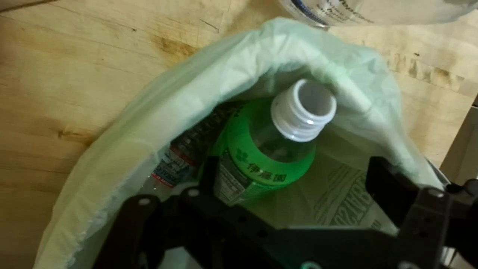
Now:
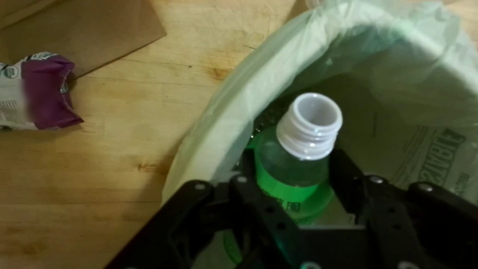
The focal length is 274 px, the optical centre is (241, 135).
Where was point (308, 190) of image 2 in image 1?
moved
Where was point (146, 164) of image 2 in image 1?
[69, 132]
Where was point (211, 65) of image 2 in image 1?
[159, 34]
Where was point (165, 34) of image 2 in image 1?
out of view
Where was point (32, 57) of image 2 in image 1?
out of view
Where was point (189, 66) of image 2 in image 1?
[133, 30]
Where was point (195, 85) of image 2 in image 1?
[137, 53]
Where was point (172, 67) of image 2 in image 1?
[112, 27]
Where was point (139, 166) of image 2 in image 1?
[60, 133]
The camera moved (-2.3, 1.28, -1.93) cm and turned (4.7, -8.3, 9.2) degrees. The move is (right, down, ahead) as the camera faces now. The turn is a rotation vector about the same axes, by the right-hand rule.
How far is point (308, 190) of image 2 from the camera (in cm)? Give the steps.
Match in image 1: it moved, so can't triangulate
Depth by eye ≈ 14.8 cm
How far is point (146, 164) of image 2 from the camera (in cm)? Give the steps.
Match in image 1: (69, 132)
Lens distortion: small
Corrected for the turn = (69, 132) rotated by (-4.7, 8.3, -9.2) degrees = (122, 177)
Shift in x = 122 - 146 = -24 px
Pixels from centre = 122 - 241 = -119 px
Depth = (focal length * move right - pixels from centre * move ahead) / shift = (274 * (-2.3) - (-119) * (-1.93)) / (-24) = (-630.2 - 229.67) / (-24) = -859.87 / (-24) = 35.8 cm
